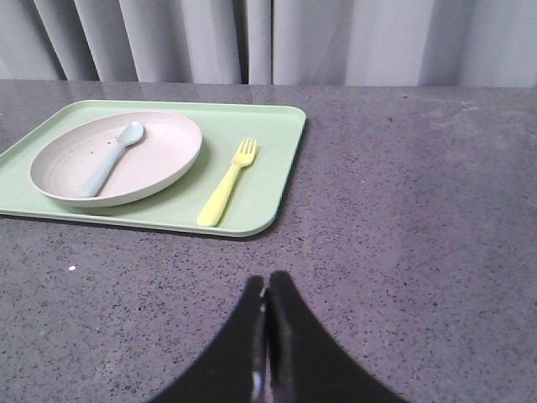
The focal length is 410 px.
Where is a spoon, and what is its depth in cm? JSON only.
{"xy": [131, 134], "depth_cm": 54.8}
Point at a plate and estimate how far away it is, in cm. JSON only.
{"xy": [153, 163], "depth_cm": 50.1}
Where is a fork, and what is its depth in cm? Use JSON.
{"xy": [210, 216], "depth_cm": 40.9}
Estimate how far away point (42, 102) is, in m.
0.687
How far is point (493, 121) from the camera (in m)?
0.531
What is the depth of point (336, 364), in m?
0.070
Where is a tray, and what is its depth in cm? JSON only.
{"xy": [170, 210], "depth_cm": 43.2}
